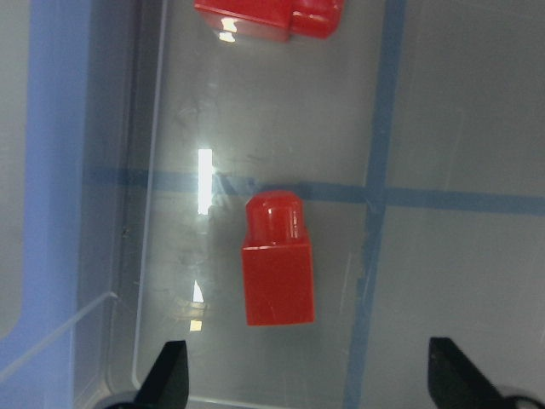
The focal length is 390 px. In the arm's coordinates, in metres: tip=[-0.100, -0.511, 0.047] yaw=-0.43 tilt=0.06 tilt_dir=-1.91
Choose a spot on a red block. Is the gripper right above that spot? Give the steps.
Red block: at (279, 264)
Going straight down, the gripper lands at: (298, 298)
Gap right in the image ≈ -0.010 m
Gap up in the image ≈ 0.032 m
Image right, in the arm's axes = (cos(yaw), sin(yaw)) = (cos(-0.43), sin(-0.43)) = (0.909, -0.417)
Image up, in the arm's axes = (-sin(yaw), cos(yaw)) = (0.417, 0.909)
Move = gap right * image right + gap up * image up = -0.010 * (0.909, -0.417) + 0.032 * (0.417, 0.909) = (0.004, 0.033) m
New position = tip + move = (-0.100, -0.511) + (0.004, 0.033) = (-0.096, -0.478) m
Distance to move = sqrt(0.004^2 + 0.033^2) = 0.033 m
Lined up (within 0.02 m)? 0.033 >= 0.02, so no
